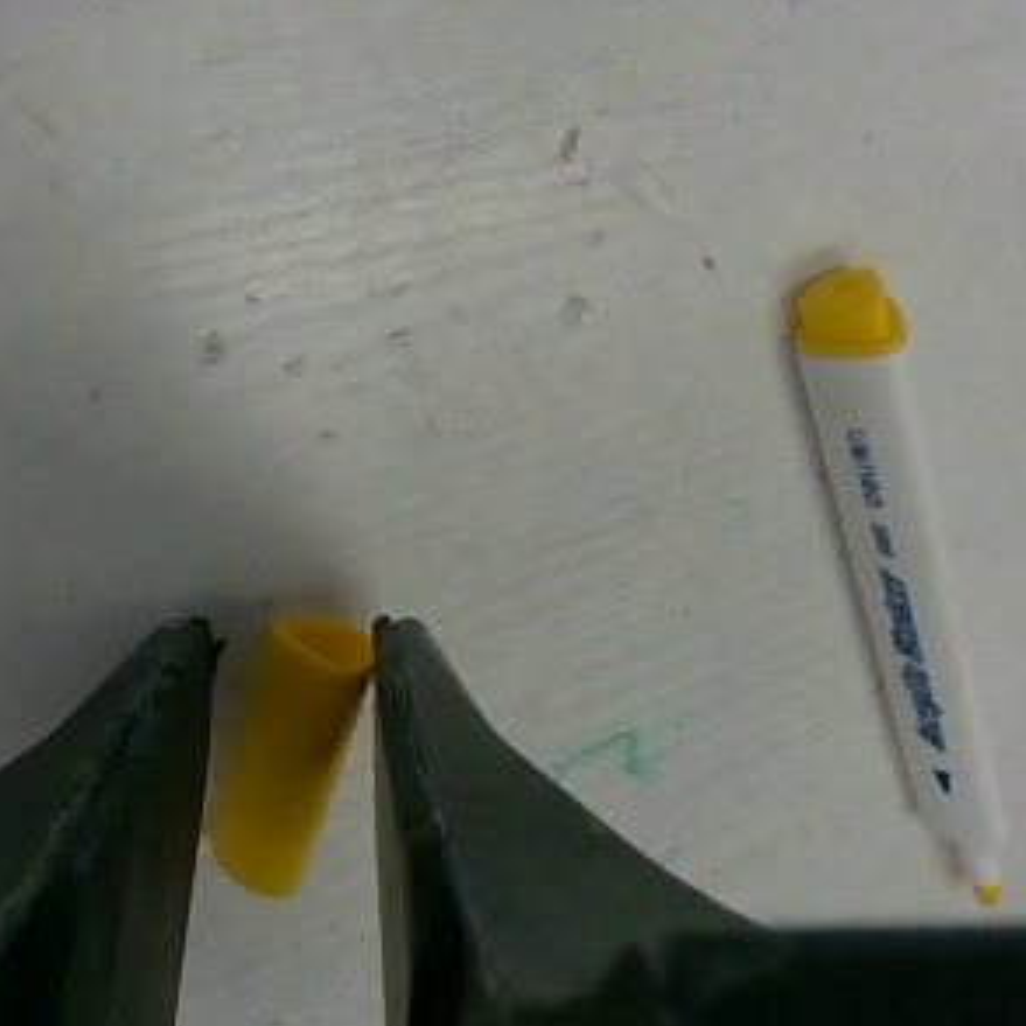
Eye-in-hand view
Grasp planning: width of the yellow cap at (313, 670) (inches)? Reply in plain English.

The physical width of the yellow cap at (313, 670) comes out to 0.4 in.

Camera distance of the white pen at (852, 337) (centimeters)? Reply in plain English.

The estimated depth of the white pen at (852, 337) from the camera is 15.9 cm.

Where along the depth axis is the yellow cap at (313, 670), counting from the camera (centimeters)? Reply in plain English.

The distance between the lens and the yellow cap at (313, 670) is 14.8 cm.

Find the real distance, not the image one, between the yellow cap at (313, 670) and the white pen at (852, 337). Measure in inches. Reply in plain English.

The estimated distance from the white pen at (852, 337) to the yellow cap at (313, 670) is 2.9 in.

